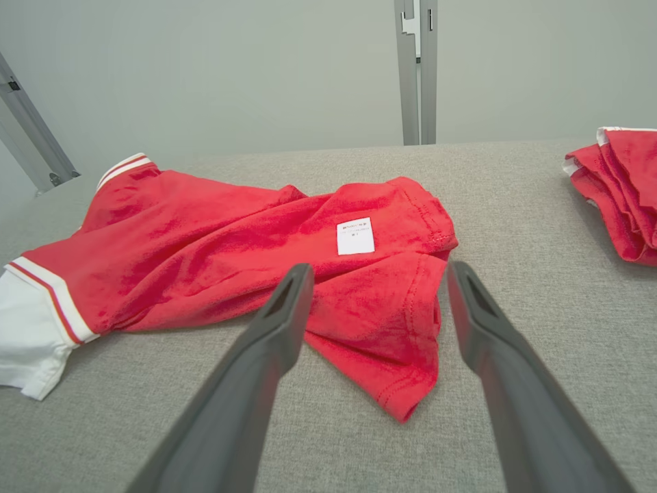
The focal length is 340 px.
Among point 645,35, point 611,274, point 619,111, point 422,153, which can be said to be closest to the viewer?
point 611,274

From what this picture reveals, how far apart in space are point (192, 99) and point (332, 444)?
2.816 feet

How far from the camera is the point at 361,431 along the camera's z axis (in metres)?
0.19

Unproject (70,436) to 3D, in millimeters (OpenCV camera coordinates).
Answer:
(-166, 123, 229)

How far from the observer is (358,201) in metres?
0.29

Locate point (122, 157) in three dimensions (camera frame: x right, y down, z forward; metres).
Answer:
(-0.571, -0.249, 0.993)

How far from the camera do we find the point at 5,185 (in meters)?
0.86

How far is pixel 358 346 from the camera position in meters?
0.20

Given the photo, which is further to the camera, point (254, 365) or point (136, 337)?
point (136, 337)

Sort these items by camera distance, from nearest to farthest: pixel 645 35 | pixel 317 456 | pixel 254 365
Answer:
pixel 254 365 < pixel 317 456 < pixel 645 35

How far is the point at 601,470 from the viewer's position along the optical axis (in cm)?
4.8

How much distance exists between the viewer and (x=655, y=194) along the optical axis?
21.7 centimetres

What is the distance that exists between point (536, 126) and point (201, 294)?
2.443ft

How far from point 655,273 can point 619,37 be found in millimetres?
606

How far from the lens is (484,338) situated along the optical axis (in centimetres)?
7.6

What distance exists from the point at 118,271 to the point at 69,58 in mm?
857

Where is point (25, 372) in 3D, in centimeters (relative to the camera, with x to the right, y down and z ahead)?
(-22.1, 9.2, 26.2)

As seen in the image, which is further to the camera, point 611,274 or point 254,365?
point 611,274

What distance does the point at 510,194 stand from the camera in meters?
0.31

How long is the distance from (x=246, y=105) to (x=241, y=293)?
0.69 m

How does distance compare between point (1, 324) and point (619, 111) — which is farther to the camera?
point (619, 111)

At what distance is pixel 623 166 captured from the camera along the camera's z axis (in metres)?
0.24

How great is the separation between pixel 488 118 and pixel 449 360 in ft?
2.17
